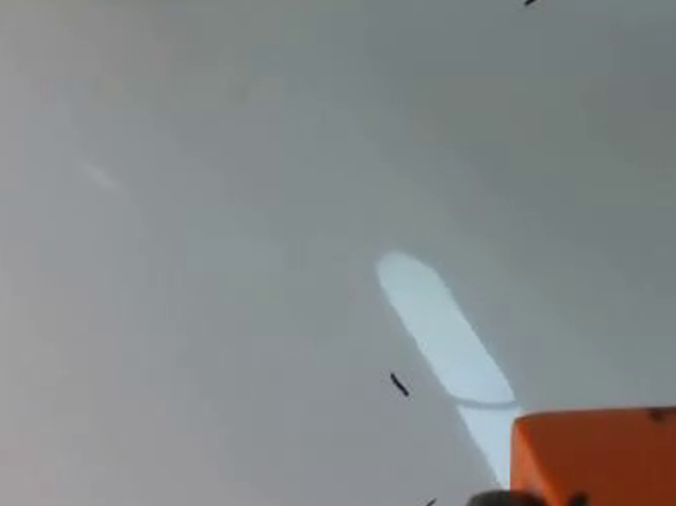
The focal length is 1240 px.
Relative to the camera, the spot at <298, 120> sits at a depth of 42.3 centimetres.
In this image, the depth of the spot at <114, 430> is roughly 38.9 centimetres.
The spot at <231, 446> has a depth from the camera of 39.3 centimetres.
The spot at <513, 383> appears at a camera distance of 41.2 centimetres.
